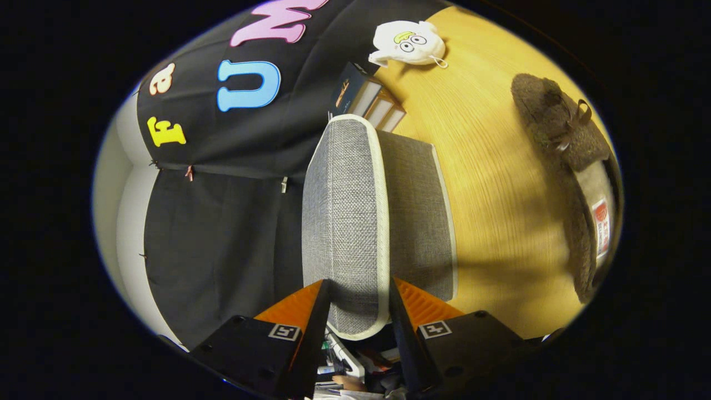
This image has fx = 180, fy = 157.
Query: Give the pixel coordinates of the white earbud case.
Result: not in this picture
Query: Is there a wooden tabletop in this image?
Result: yes
